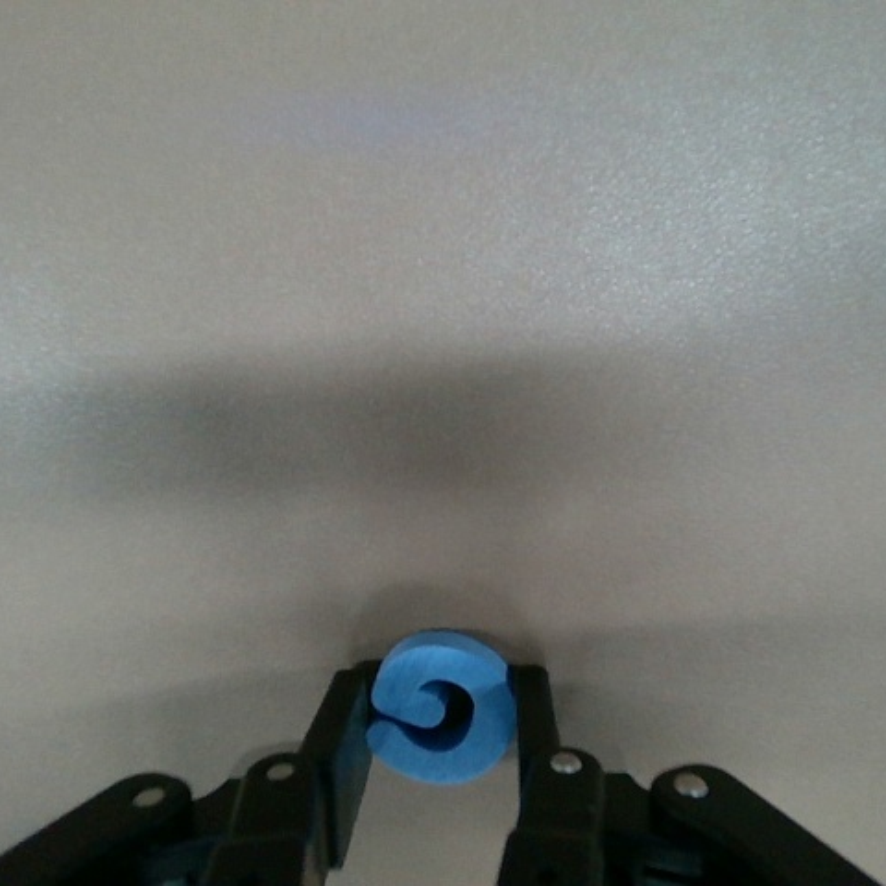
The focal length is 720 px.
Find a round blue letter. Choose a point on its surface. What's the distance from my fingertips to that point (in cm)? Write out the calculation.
Where the fingertips would meet: pixel (440, 705), depth ≈ 16.4 cm
Round blue letter: pixel (438, 702), depth ≈ 14.8 cm
Ahead = object depth - fingertip depth = 14.8 - 16.4 = -1.6 cm
Right of the fingertips ≈ 0.1 cm
Down from the fingertips ≈ -0.6 cm
Total distance = √(ahead² + right² + down²) = √((-1.6)² + 0.1² + (-0.6)²) = 1.7 cm
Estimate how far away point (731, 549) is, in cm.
14.5
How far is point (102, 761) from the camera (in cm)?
16.2
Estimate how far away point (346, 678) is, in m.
0.152
